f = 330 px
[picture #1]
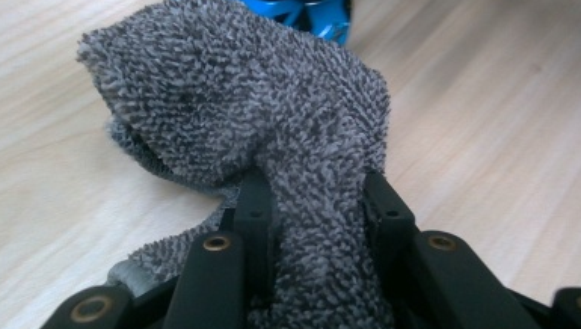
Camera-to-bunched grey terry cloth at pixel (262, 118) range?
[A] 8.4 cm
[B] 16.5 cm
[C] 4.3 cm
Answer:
[A] 8.4 cm
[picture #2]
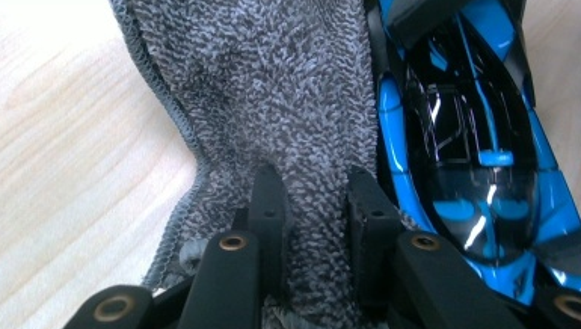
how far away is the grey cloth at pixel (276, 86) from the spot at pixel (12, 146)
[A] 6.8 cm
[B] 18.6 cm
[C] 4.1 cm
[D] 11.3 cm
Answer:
[D] 11.3 cm
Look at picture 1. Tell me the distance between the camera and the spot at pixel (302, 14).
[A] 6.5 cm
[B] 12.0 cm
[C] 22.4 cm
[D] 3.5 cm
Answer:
[B] 12.0 cm
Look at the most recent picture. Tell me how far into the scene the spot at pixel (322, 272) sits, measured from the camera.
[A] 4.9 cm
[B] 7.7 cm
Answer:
[B] 7.7 cm
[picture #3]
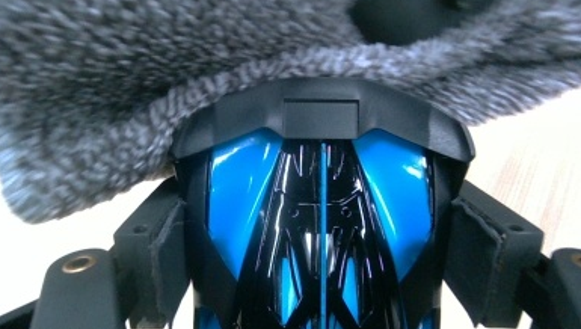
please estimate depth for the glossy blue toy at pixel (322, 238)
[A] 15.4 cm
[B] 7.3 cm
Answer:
[B] 7.3 cm
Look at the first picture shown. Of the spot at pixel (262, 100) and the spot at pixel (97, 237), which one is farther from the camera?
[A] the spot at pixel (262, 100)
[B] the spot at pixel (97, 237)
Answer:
[B] the spot at pixel (97, 237)
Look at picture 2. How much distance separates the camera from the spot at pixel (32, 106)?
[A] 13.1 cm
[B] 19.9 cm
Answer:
[A] 13.1 cm
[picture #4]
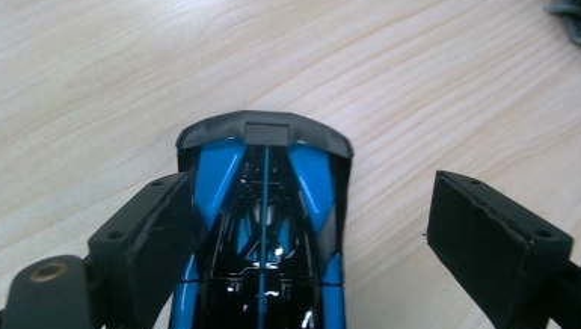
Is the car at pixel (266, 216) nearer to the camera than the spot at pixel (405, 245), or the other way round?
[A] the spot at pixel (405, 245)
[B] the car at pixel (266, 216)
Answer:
[B] the car at pixel (266, 216)
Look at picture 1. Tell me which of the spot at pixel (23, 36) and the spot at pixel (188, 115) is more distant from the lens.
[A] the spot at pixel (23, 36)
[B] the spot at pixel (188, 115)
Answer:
[A] the spot at pixel (23, 36)
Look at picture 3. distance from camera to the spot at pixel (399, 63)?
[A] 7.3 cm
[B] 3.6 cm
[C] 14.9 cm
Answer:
[A] 7.3 cm
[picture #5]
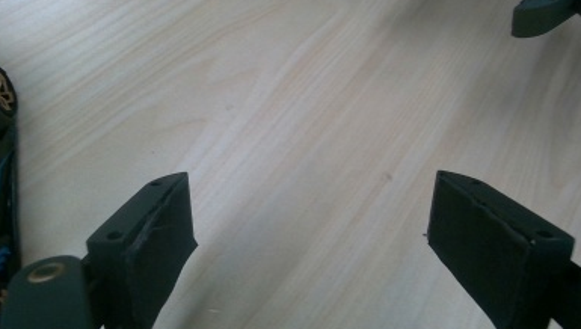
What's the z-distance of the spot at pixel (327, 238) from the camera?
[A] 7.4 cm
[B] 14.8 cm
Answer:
[B] 14.8 cm
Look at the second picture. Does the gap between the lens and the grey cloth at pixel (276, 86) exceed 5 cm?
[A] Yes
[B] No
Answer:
[A] Yes
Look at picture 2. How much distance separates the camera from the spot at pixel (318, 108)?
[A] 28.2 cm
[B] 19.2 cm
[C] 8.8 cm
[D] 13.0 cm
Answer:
[C] 8.8 cm
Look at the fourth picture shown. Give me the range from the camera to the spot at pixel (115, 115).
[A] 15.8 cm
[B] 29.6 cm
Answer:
[A] 15.8 cm
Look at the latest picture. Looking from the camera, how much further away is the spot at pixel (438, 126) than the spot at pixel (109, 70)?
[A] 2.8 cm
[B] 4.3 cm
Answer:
[A] 2.8 cm
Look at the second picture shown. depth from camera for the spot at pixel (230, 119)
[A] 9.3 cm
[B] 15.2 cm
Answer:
[A] 9.3 cm
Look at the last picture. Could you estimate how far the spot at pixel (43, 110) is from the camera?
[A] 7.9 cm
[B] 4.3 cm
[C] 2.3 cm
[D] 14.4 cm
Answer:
[D] 14.4 cm
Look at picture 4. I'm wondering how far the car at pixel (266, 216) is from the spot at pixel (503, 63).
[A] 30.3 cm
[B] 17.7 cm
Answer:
[B] 17.7 cm
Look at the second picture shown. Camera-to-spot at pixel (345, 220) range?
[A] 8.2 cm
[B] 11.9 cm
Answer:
[A] 8.2 cm
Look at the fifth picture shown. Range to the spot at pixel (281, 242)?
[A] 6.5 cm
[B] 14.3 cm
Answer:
[B] 14.3 cm
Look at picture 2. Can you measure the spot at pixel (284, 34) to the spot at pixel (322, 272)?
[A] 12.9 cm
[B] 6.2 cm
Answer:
[B] 6.2 cm
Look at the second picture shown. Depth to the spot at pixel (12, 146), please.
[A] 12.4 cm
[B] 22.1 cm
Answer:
[A] 12.4 cm
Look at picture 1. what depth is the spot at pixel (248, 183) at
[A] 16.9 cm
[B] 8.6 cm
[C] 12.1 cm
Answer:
[B] 8.6 cm
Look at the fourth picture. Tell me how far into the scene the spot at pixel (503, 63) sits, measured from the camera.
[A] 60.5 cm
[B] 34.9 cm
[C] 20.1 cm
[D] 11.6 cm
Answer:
[C] 20.1 cm
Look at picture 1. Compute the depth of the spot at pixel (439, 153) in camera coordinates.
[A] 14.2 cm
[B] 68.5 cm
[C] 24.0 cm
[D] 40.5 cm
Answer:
[A] 14.2 cm
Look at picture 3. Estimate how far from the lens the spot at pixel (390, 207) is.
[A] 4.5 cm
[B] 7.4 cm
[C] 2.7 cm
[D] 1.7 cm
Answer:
[B] 7.4 cm
